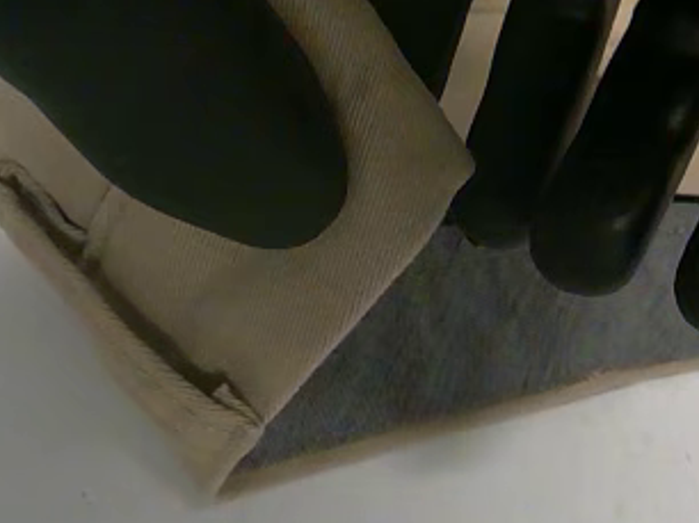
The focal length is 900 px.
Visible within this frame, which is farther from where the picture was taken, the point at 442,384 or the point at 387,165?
the point at 442,384

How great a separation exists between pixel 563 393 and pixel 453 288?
0.035 metres

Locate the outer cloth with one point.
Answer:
(389, 204)

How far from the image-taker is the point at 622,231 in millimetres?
115

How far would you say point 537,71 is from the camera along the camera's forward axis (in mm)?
132

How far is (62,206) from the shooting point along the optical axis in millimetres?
151

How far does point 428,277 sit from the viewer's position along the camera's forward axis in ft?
0.620

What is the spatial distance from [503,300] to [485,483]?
0.040 meters

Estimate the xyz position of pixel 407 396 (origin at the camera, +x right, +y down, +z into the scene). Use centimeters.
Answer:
(1.2, 2.7, 18.0)

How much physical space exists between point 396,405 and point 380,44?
0.289ft

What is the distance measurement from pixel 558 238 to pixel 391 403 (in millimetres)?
70

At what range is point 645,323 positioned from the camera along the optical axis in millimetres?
211

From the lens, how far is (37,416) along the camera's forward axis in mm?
151

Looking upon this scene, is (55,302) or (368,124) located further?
(55,302)

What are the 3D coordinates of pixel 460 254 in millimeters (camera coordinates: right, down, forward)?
(24, -1, 194)

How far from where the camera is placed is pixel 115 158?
8.2 centimetres

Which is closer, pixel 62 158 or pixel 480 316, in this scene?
pixel 62 158

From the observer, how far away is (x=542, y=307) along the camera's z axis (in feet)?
0.654
